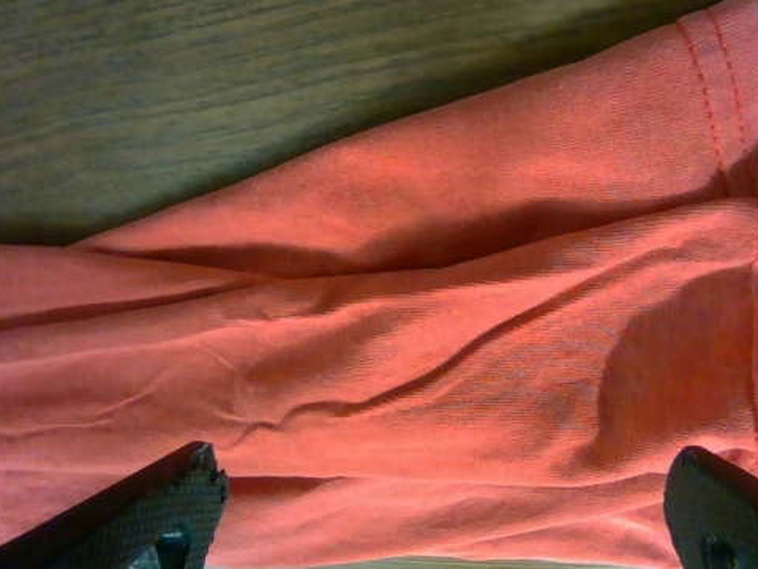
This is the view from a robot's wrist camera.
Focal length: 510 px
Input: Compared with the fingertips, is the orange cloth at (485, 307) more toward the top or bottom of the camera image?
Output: The orange cloth at (485, 307) is closer to the top edge than the fingertips.
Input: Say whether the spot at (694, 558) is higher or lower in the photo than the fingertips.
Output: In the photo, the spot at (694, 558) appears lower than the fingertips.
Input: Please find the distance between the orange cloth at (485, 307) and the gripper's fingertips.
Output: From the fingertips, the distance to the orange cloth at (485, 307) comes to 2.3 in.
